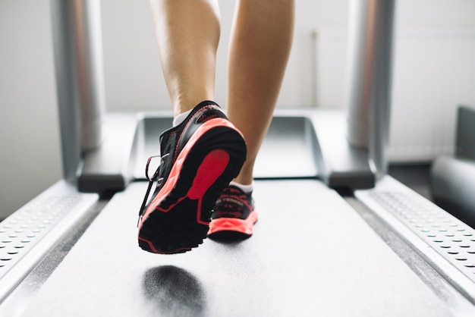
the black and red sneaker at [190, 180] depth value ... 1.035 m.
